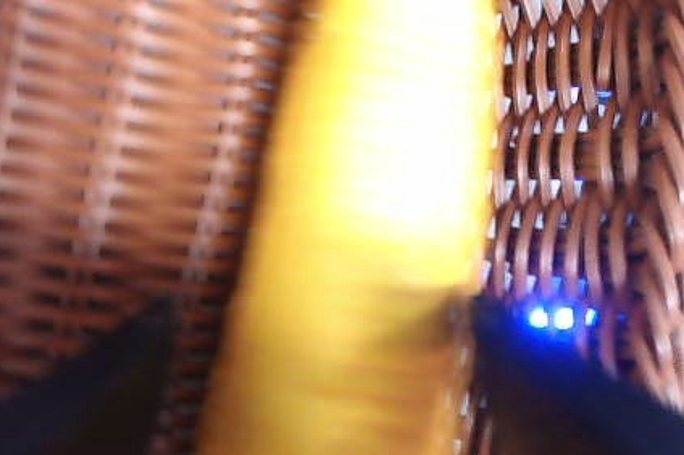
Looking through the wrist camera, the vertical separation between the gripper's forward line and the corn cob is 0.6 cm up.
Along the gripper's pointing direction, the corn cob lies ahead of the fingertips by 0.8 cm.
